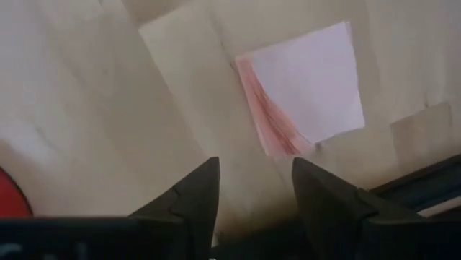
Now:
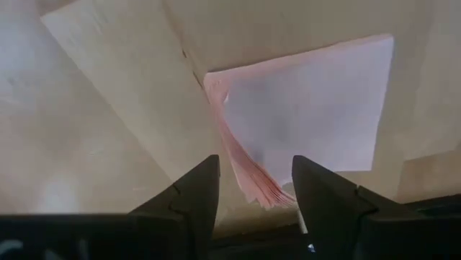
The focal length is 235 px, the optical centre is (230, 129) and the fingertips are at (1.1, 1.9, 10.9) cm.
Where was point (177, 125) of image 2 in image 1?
[215, 100]
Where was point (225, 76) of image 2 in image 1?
[248, 58]
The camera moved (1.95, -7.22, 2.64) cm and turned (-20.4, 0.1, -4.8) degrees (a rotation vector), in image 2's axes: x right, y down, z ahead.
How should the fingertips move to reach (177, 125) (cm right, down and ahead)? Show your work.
In image 1: (215, 100)
Lens distortion: small
Corrected for the turn = (215, 100) rotated by (20.4, -0.1, 4.8) degrees = (219, 6)
Shift in y = 6 − 125 = -119 px
Pixels from centre = 6 − 129 = -123 px
Depth = (focal length × move down − pixels from centre × move ahead) ÷ shift = (235 × (-7.22) − (-123) × 2.64) ÷ (-119) = (-1696.7 − (-324.72)) ÷ (-119) = -1371.98 ÷ (-119) = 11.5 cm
Right of the camera = (x − centre x) × depth ÷ focal length = (177 − 230) × 11.5 ÷ 235 = -2.6 cm
Down from the camera = (y − centre y) × depth ÷ focal length = (125 − 129) × 11.5 ÷ 235 = -0.2 cm
Offset = (right, down, depth) − fingertips = (-2.6, -0.2, 11.5) − (1.1, 1.9, 10.9) = (-3.7, -2.1, 0.6) cm
Between the fingers? maybe
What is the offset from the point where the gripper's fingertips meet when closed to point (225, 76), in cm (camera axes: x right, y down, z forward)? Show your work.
In image 1: (248, 58)
Lens distortion: small
Corrected for the turn = (248, 58) rotated by (20.4, -0.1, 4.8) degrees = (262, -47)
Shift in y = -47 − 76 = -123 px
Pixels from centre = -47 − 129 = -176 px
Depth = (focal length × move down − pixels from centre × move ahead) ÷ shift = (235 × (-7.22) − (-176) × 2.64) ÷ (-123) = (-1696.7 − (-464.64)) ÷ (-123) = -1232.06 ÷ (-123) = 10.0 cm
Right of the camera = (x − centre x) × depth ÷ focal length = (225 − 230) × 10.0 ÷ 235 = -0.2 cm
Down from the camera = (y − centre y) × depth ÷ focal length = (76 − 129) × 10.0 ÷ 235 = -2.3 cm
Offset = (right, down, depth) − fingertips = (-0.2, -2.3, 10.0) − (1.1, 1.9, 10.9) = (-1.3, -4.2, -0.9) cm
Between the fingers? no
